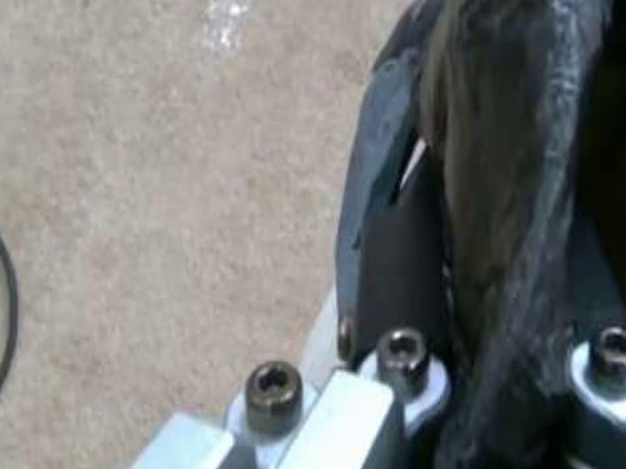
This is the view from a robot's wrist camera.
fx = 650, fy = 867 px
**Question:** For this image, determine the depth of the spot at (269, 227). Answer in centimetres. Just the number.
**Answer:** 64.8

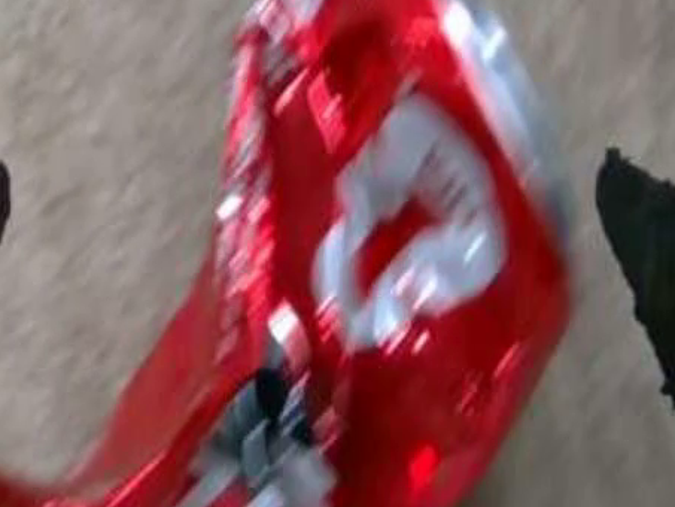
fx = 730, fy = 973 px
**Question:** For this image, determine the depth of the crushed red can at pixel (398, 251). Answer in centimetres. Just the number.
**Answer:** 12.3

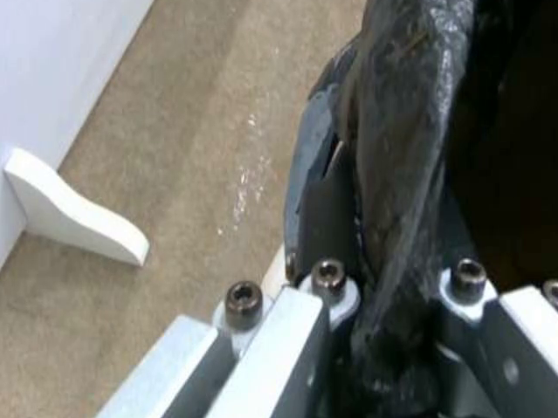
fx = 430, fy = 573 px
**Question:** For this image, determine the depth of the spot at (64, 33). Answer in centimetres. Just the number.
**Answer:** 52.9

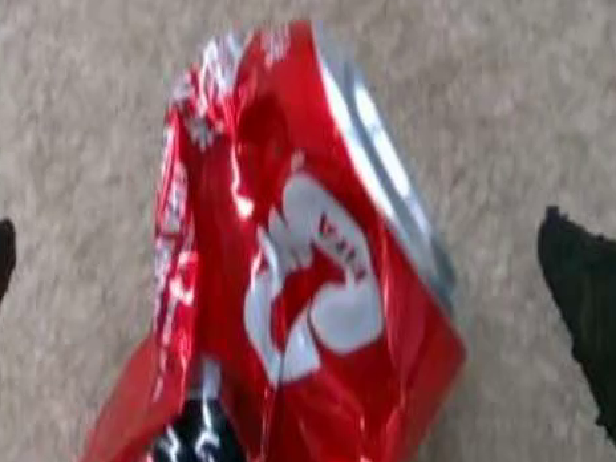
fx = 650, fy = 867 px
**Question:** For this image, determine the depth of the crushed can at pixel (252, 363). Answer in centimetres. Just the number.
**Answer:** 11.0

